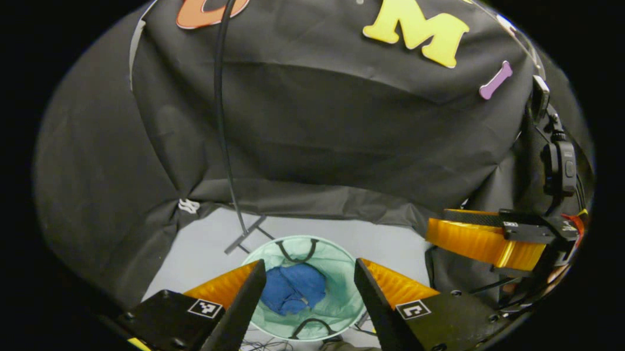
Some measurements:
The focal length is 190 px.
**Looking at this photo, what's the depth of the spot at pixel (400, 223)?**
98.6 cm.

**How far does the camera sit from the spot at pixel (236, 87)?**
47.2 cm.

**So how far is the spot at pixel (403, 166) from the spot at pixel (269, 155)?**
55.0 cm.

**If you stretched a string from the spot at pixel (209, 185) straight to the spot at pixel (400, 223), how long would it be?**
110.2 cm.

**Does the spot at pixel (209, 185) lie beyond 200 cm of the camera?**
No.

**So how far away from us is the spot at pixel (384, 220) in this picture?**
97.9 cm.

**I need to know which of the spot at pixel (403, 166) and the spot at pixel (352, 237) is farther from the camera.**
The spot at pixel (352, 237).

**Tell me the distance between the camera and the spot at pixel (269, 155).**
68.9 cm.

